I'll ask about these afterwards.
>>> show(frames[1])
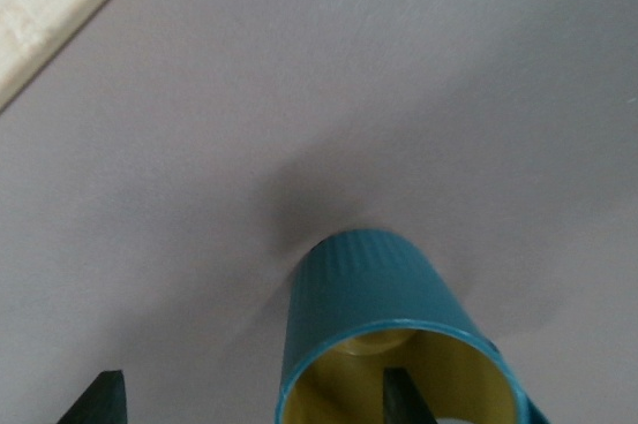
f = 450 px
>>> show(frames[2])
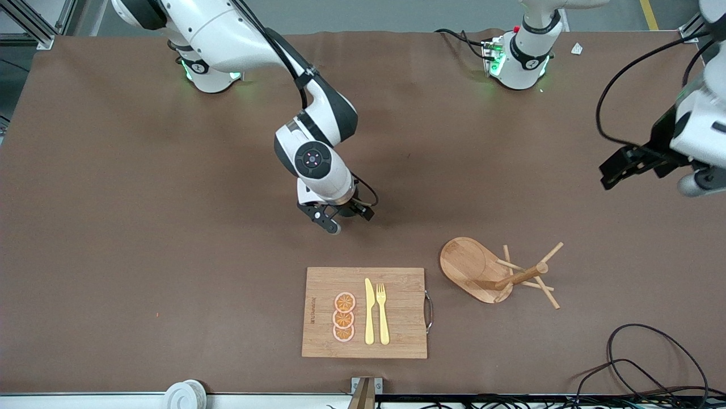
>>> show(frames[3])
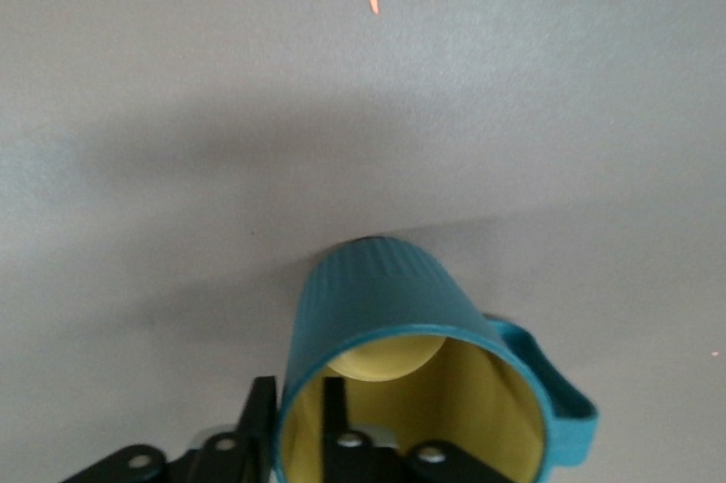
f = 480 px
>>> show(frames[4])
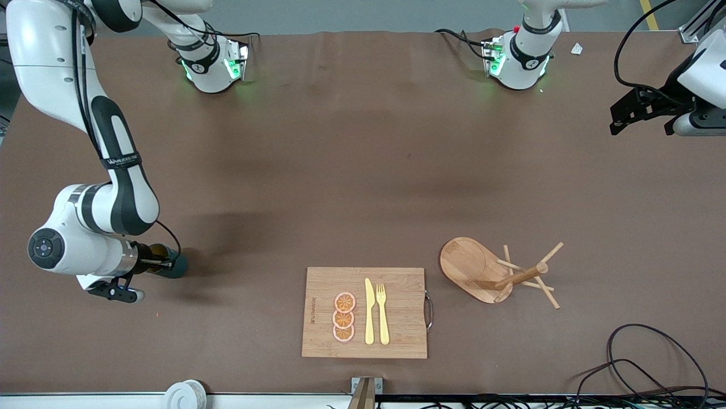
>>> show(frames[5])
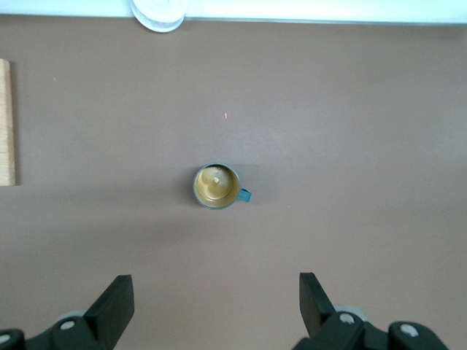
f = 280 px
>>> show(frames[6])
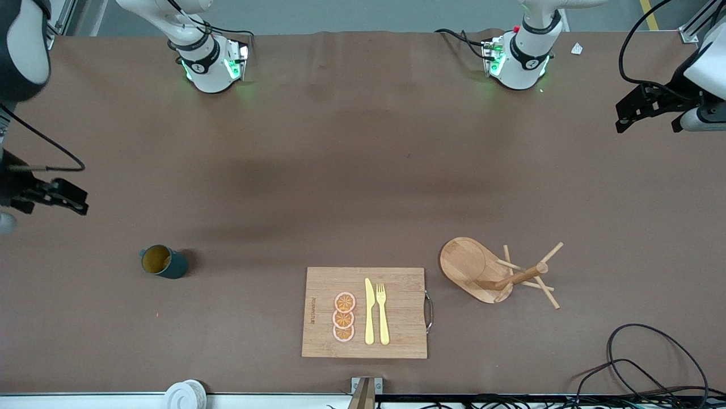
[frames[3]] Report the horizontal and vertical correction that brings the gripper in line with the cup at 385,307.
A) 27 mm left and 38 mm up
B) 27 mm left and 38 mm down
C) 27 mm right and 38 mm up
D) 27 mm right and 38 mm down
C
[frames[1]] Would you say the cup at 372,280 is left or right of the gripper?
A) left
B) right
B
